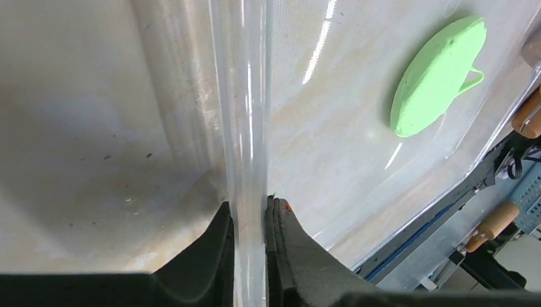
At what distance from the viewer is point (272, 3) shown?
0.339 feet

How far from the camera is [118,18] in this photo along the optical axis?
80 mm

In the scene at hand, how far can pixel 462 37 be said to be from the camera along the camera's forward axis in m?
0.173

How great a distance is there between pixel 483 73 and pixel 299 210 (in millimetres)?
159

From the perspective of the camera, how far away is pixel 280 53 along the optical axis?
118 millimetres

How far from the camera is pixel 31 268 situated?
0.107 metres

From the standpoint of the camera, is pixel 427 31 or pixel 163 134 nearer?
pixel 163 134

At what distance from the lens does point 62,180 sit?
0.312 ft

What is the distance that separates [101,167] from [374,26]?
0.332ft

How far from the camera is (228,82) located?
11.1cm

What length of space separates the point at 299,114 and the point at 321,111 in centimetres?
1.3

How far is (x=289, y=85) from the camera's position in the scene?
0.130 meters

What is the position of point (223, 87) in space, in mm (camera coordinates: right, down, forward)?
(-13, -18, 111)

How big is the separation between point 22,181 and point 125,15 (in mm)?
45

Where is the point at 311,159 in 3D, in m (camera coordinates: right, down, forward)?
(0.018, 0.003, 0.173)

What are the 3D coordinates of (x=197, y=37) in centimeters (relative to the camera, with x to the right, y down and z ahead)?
(-1.8, -2.8, 9.5)

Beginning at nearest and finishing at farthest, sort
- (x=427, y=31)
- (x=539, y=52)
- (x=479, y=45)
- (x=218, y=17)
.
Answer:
(x=218, y=17)
(x=427, y=31)
(x=479, y=45)
(x=539, y=52)

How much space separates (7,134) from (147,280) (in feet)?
0.188

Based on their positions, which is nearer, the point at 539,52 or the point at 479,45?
the point at 479,45

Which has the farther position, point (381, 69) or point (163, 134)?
point (381, 69)

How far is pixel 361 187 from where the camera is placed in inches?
9.49

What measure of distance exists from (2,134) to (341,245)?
25.2 centimetres

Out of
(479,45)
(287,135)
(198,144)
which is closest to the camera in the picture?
(198,144)
